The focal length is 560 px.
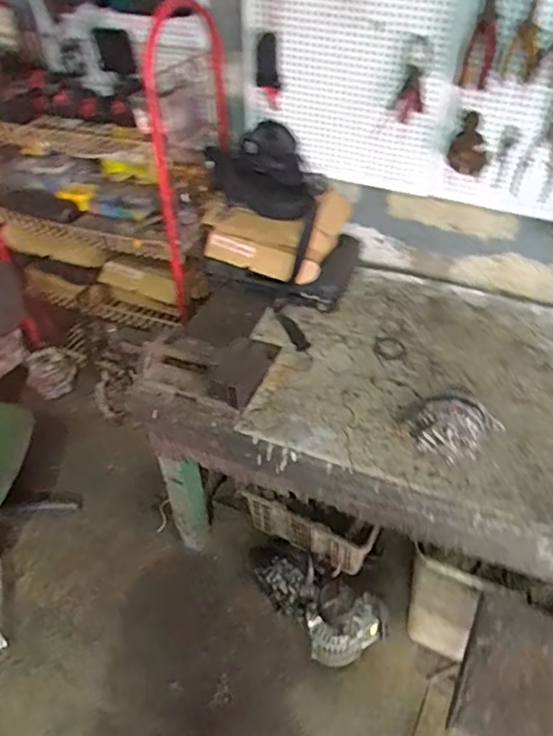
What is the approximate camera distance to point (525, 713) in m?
0.886

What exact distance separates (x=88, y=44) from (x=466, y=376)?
127.7 cm

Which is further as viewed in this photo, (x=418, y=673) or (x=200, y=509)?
(x=200, y=509)

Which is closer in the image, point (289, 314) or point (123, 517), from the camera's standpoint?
point (289, 314)

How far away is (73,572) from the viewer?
5.339 feet

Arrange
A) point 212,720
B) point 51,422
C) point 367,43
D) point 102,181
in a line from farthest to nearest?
point 51,422
point 102,181
point 212,720
point 367,43

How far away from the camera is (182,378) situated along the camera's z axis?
130.7cm

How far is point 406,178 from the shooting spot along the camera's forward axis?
144.6 centimetres

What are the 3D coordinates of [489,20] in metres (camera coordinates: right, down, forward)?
(0.430, -0.703, 1.084)

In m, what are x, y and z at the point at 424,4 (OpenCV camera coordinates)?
(0.309, -0.762, 1.127)

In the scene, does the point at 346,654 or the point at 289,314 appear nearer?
the point at 346,654

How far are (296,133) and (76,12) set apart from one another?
1.967 ft

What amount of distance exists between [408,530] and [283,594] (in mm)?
476

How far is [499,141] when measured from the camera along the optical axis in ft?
4.112

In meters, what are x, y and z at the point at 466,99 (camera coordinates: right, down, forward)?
(0.425, -0.604, 1.212)

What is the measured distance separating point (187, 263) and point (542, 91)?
100.9 centimetres

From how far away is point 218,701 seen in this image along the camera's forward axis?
1389 millimetres

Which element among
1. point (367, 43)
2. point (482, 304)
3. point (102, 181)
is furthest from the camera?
point (102, 181)

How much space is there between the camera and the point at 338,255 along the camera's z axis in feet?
5.167

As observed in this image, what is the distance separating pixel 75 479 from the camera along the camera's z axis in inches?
74.27

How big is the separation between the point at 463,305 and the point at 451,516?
635 mm

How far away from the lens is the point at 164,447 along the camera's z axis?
1313 millimetres

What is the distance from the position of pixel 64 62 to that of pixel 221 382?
1037 millimetres
